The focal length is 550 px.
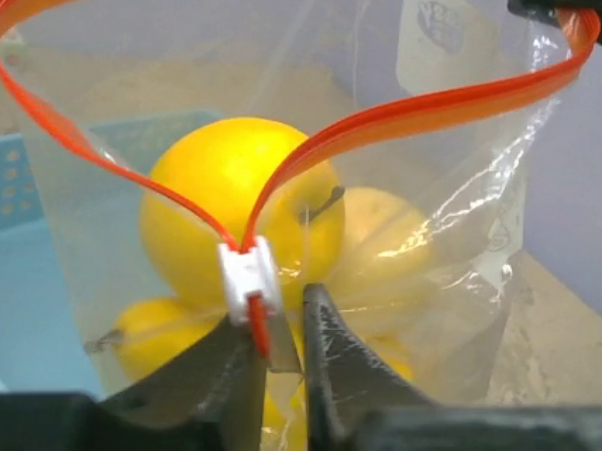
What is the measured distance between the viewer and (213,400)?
7.5 centimetres

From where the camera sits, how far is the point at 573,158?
73.3 cm

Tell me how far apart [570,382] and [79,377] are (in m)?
0.477

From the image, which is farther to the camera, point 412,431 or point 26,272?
point 26,272

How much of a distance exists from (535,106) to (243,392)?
0.127 meters

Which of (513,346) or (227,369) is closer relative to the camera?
(227,369)

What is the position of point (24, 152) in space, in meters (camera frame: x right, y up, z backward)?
(-0.192, 0.051, -0.383)

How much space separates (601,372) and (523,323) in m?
0.099

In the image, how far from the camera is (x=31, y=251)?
0.405 meters

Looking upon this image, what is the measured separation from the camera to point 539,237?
781 millimetres

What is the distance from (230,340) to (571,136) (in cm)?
74.8

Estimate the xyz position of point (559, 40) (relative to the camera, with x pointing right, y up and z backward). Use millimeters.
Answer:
(82, 59, -169)

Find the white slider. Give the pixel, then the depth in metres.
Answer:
(248, 279), 0.116 metres

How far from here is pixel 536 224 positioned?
78.1 cm

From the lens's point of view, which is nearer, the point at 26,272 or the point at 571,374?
the point at 26,272

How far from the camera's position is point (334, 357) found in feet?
0.309

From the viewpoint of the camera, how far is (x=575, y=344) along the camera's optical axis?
631mm

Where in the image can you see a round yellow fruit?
(227,192)

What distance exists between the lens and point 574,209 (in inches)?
29.25
